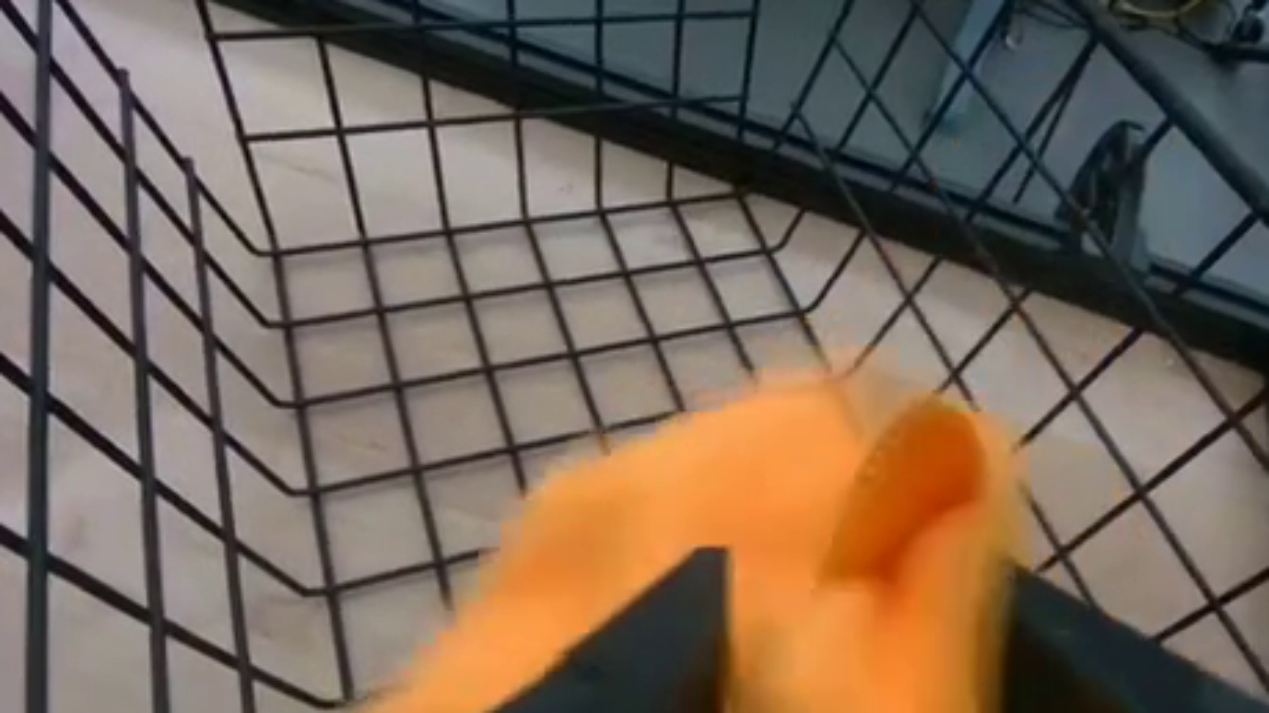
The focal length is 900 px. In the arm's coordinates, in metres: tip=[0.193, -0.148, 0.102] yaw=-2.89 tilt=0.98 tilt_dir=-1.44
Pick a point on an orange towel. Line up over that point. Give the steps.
Orange towel: pixel (794, 562)
Going straight down, the gripper lands at: (856, 579)
Gap right in the picture ≈ -0.008 m
Gap up in the picture ≈ -0.001 m
Picture right, in the arm's axes = (cos(yaw), sin(yaw)) = (cos(-2.89), sin(-2.89)) = (-0.969, -0.249)
Picture up, in the arm's axes = (-sin(yaw), cos(yaw)) = (0.249, -0.969)
Move = gap right * picture right + gap up * picture up = -0.008 * (-0.969, -0.249) + (-0.001) * (0.249, -0.969) = (0.008, 0.003) m
New position = tip + move = (0.193, -0.148) + (0.008, 0.003) = (0.201, -0.145) m
Distance to move = sqrt(0.008^2 + 0.003^2) = 0.009 m
Lined up before the move (within 0.02 m)? 0.009 < 0.02, so yes
